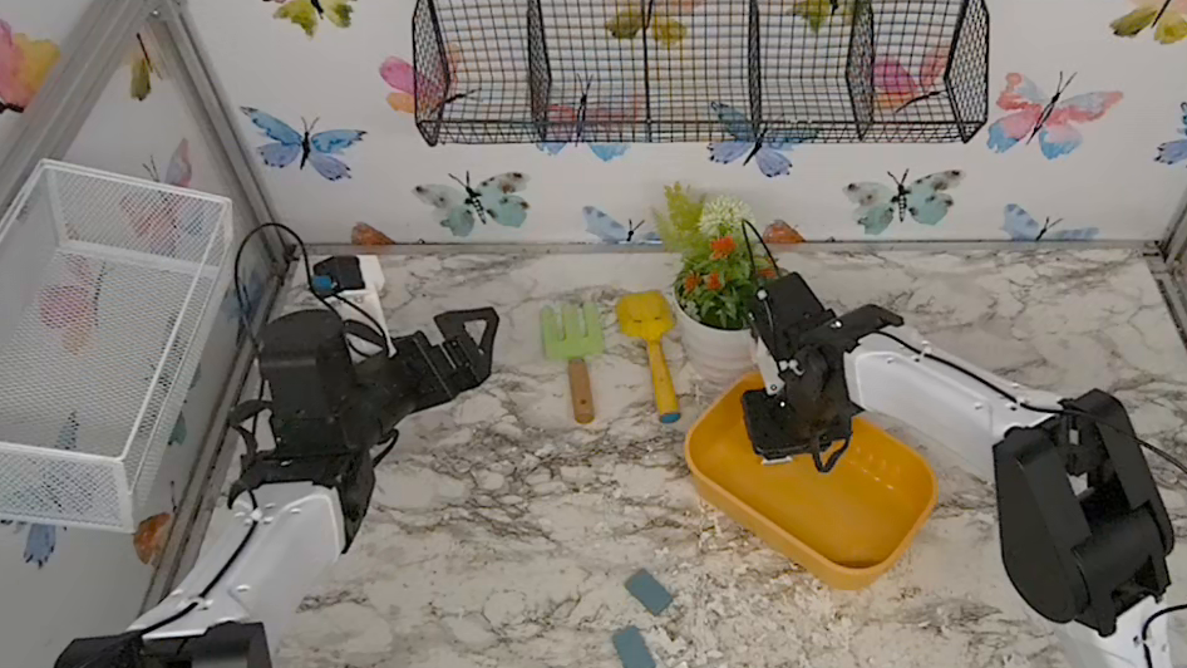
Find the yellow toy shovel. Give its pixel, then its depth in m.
(648, 315), 1.136 m
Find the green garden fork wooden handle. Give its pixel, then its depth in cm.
(574, 337), 114.6 cm
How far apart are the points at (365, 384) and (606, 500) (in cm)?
33.1
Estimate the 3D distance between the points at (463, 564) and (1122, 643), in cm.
61.4
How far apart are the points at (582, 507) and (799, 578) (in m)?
0.236
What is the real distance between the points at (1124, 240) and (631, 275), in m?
0.664
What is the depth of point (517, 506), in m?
1.001
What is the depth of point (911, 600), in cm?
93.3
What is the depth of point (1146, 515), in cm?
60.6
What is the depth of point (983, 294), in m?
1.190
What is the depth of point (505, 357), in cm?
112.9
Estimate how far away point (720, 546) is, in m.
0.969
